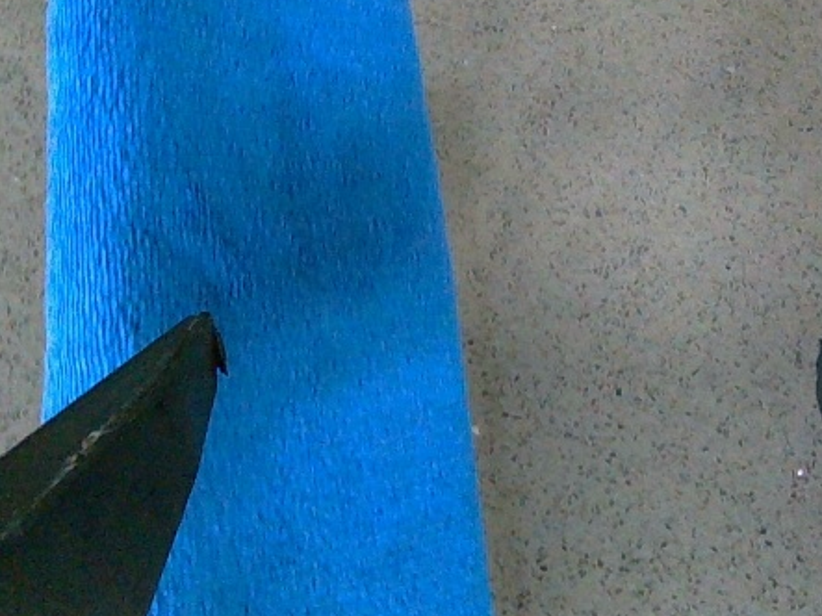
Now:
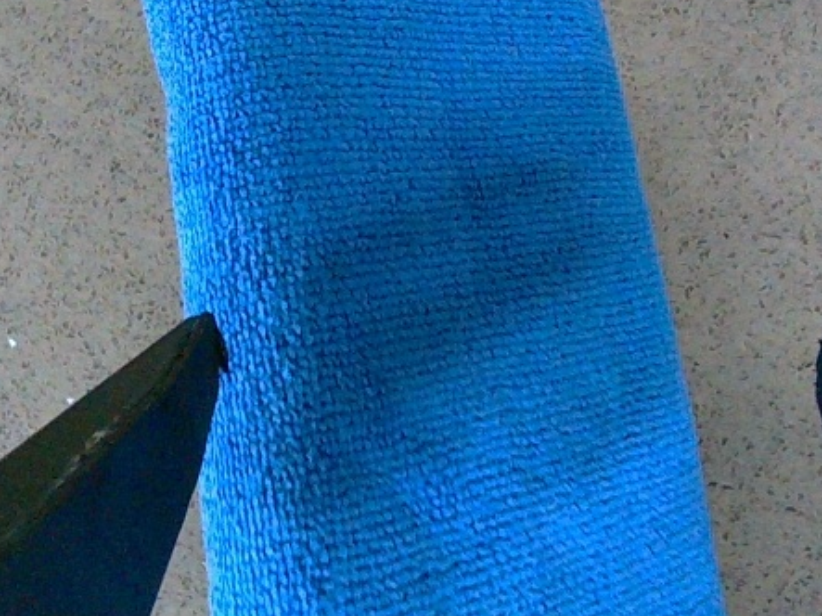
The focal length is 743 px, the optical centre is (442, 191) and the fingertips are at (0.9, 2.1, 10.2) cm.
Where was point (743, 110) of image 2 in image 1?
[543, 110]
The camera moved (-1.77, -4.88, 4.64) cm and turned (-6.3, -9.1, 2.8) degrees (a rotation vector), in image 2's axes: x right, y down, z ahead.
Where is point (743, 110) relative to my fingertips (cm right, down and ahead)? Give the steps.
Match in image 1: (543, 110)
Lens distortion: small
Corrected for the turn = (543, 110) rotated by (6.3, 9.1, -2.8) degrees = (664, 13)
Shift in y = 13 - 110 = -97 px
Pixels from centre = 13 - 191 = -178 px
Depth = (focal length × move down - pixels from centre × move ahead) / shift = (743 × (-4.88) - (-178) × 4.64) / (-97) = (-3625.84 - (-825.92)) / (-97) = -2799.92 / (-97) = 28.9 cm
Right of the camera = (x - centre x) × depth / focal length = (743 - 442) × 28.9 / 743 = 11.7 cm
Down from the camera = (y - centre y) × depth / focal length = (110 - 191) × 28.9 / 743 = -3.2 cm
Offset = (right, down, depth) - fingertips = (11.7, -3.2, 28.9) - (0.9, 2.1, 10.2) = (10.8, -5.3, 18.7) cm
Would the fingertips close on that exact spot? no
